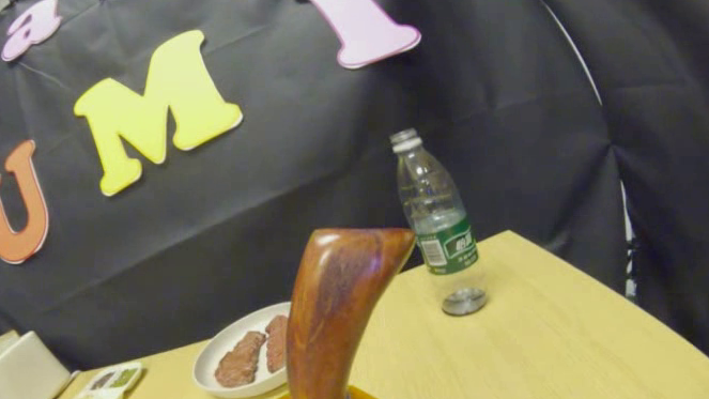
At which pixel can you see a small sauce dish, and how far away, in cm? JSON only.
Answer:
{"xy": [108, 387], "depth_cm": 40.6}

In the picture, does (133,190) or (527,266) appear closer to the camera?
(527,266)

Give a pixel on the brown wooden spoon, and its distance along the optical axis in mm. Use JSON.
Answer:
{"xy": [333, 315], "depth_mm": 82}

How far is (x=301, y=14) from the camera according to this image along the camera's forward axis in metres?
0.63

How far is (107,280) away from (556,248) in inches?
41.24

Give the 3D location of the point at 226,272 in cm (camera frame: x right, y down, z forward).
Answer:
(-26.4, 16.5, 65.9)

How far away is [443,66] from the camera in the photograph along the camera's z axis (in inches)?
25.77

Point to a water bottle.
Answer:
[440,224]

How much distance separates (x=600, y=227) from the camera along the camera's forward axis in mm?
682

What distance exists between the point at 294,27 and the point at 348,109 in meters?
0.24

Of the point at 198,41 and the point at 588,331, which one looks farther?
the point at 198,41

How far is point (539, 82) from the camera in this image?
64.0 cm

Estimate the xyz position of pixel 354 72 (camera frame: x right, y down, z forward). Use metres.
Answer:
(0.006, -0.288, 0.643)

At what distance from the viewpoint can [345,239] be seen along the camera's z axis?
0.288 feet

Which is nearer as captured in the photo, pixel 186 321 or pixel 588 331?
pixel 588 331

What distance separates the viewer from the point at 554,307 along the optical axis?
0.31 m

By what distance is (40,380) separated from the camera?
1.293ft

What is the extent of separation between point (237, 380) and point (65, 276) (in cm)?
61.1

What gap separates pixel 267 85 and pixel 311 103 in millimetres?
101

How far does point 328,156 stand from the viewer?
66.2 cm
